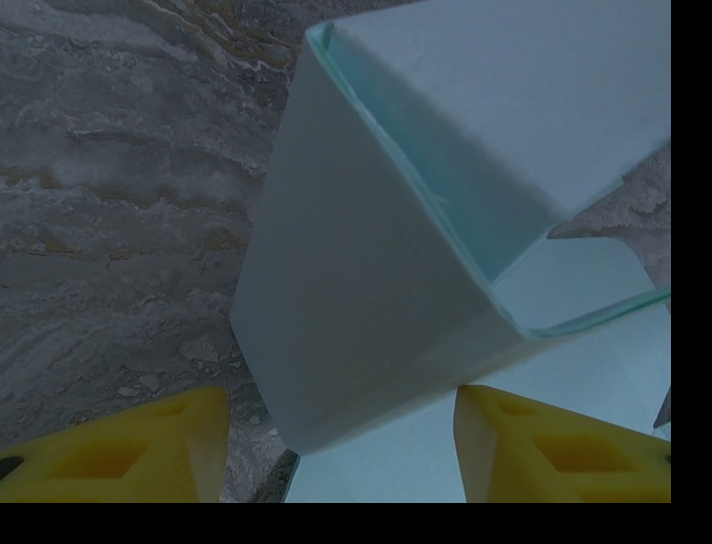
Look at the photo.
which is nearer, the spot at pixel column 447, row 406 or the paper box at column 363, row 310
The paper box at column 363, row 310
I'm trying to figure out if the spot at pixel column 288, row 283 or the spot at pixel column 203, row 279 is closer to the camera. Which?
The spot at pixel column 288, row 283
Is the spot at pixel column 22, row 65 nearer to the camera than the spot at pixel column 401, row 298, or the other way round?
The spot at pixel column 401, row 298
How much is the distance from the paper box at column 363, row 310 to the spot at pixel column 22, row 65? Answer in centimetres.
Approx. 12.9 centimeters
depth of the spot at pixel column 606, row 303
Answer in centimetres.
Approx. 22.1 centimeters
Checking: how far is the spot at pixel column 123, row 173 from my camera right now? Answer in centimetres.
Approx. 13.7 centimeters
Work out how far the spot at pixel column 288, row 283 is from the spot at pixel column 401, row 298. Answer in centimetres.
Approx. 3.3 centimeters
